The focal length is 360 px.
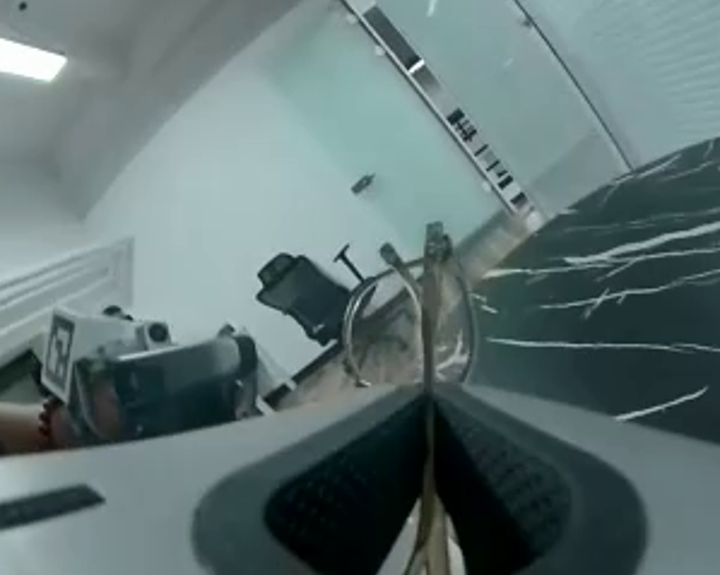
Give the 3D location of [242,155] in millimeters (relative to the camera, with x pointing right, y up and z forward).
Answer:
(-1000, 1049, 2832)

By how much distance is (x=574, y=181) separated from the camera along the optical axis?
1.131 meters

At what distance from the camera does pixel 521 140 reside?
1.303 m

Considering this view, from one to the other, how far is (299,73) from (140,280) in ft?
7.766

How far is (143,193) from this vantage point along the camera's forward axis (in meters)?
3.025

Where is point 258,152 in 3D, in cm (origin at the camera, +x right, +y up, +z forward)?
(-85.3, 106.6, 281.3)

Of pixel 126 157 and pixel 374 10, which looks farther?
pixel 126 157

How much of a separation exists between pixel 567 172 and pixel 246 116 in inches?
99.85

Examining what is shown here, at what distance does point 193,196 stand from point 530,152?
2725mm

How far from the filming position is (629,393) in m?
0.289

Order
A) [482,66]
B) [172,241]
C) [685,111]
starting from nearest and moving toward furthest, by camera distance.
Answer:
[685,111]
[482,66]
[172,241]

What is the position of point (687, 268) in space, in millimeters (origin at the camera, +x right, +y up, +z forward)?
(366, 3, 313)

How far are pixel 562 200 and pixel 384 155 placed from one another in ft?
5.451

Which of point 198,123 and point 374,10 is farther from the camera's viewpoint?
point 198,123

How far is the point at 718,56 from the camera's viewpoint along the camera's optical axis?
1.020 ft

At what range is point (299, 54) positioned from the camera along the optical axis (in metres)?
2.533

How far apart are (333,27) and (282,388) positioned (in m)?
3.108

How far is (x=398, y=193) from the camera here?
280.3 centimetres

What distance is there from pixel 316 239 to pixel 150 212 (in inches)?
61.10

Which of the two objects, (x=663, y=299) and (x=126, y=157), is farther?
(x=126, y=157)

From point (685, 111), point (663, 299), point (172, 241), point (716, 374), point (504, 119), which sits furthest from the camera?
point (172, 241)

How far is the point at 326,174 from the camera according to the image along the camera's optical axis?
2.813 meters

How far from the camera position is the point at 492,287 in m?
0.656
